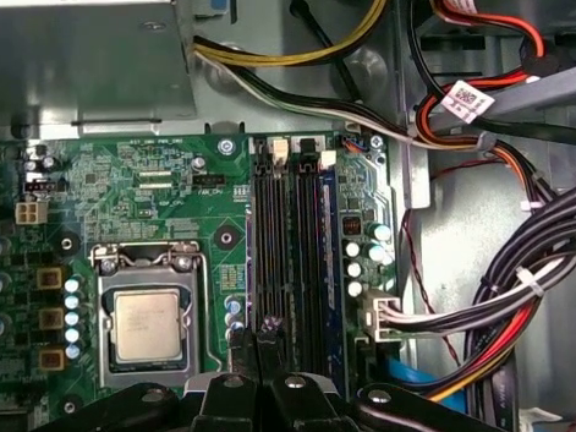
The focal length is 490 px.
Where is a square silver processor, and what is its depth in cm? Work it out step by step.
Pixel: (146, 317)
Edges: (144, 290), (147, 361)
Size in pixels = sqrt((147 - 144)**2 + (361 - 290)**2) = 71 px
Real size ~ 3.2 cm
Depth = focal length * real size / size in pixels = 490 * 3.2 / 71 = 22.1 cm
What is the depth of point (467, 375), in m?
0.177
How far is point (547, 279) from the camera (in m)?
0.175
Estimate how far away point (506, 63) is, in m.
0.244
